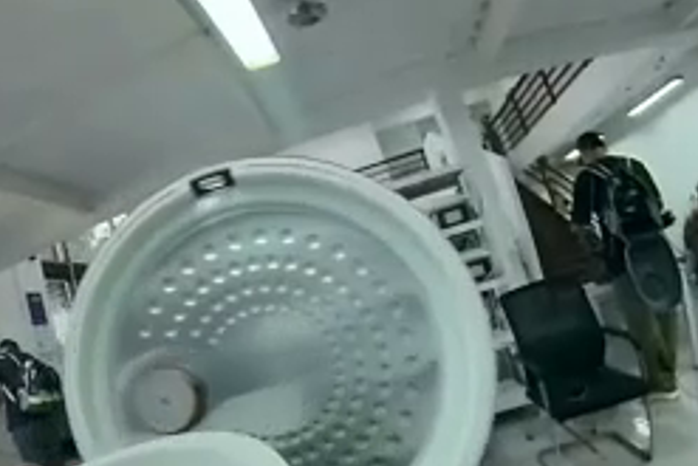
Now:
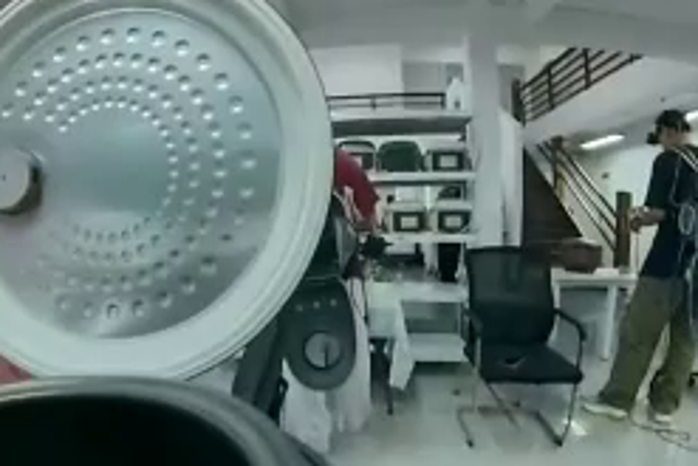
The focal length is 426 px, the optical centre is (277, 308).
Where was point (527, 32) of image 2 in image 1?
[486, 72]
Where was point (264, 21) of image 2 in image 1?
[392, 205]
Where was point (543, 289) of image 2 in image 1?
[582, 310]
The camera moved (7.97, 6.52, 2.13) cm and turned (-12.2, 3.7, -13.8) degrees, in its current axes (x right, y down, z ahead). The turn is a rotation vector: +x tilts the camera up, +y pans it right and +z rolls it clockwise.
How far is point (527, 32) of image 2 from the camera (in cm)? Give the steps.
Same point in image 1: (486, 72)
Lens distortion: too large to triangulate
Depth ≈ 280.5 cm
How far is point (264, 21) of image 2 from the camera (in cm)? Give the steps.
Same point in image 1: (392, 205)
Lens distortion: too large to triangulate
Depth ≈ 21.4 cm
